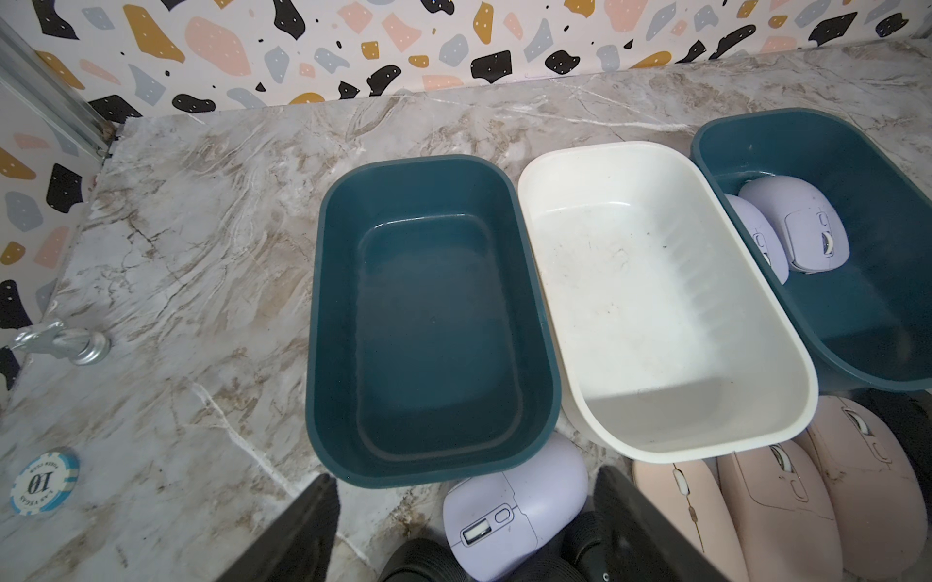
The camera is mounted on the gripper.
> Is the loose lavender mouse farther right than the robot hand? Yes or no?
Yes
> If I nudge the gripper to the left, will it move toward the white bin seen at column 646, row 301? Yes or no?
No
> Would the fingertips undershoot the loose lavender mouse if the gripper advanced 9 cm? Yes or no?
No
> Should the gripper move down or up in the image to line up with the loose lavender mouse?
Down
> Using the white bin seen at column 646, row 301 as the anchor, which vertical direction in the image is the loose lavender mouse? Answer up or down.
Down
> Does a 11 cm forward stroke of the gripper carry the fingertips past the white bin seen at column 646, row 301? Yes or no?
No
